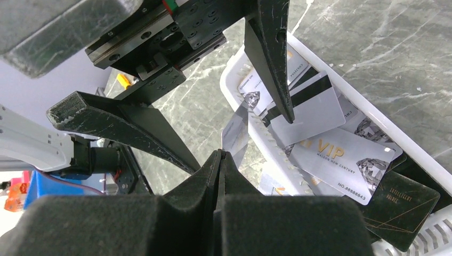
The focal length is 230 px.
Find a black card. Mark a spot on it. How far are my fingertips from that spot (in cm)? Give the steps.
Where the fingertips would meet: at (221, 156), depth ≈ 14.9 cm
Black card: at (397, 210), depth ≈ 18.5 cm
Ahead = object depth - fingertip depth = 18.5 - 14.9 = 3.6 cm
Right of the fingertips ≈ 14.1 cm
Down from the fingertips ≈ 4.9 cm
Distance = √(ahead² + right² + down²) = √(3.6² + 14.1² + 4.9²) = 15.4 cm
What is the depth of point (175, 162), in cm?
17.6
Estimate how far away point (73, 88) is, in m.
0.694
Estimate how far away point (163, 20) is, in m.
0.115
